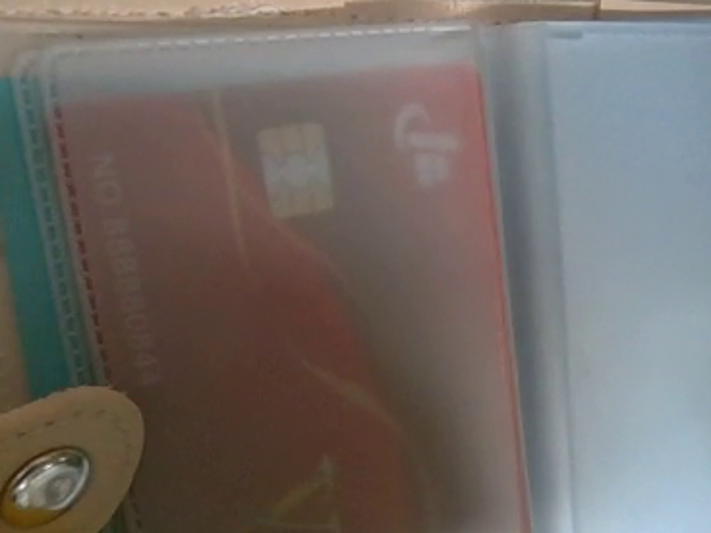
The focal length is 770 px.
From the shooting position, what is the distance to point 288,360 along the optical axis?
0.310 ft

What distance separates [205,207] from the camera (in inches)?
3.58

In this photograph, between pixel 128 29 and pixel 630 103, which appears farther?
pixel 630 103

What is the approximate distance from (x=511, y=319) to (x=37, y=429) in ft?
0.209

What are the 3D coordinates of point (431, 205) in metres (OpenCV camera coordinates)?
(0.010, -0.008, 0.103)

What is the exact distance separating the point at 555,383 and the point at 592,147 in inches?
1.43

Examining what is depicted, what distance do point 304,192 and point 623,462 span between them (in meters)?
0.070

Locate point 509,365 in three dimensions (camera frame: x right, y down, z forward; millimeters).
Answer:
(22, 14, 110)

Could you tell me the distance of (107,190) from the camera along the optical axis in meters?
0.088

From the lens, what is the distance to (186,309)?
90 mm

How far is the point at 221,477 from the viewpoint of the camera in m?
0.092

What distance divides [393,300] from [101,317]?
3.6 cm

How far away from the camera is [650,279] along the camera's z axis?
12.3cm

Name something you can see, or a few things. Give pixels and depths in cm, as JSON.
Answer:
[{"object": "red card", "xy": [304, 364], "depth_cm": 9.5}, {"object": "frosted sleeves", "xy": [661, 306], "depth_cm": 12.4}, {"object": "teal card", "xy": [37, 286], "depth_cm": 8.7}]

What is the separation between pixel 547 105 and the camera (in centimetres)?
11.2

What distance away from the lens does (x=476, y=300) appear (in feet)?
0.349

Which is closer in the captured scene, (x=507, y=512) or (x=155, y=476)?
(x=155, y=476)
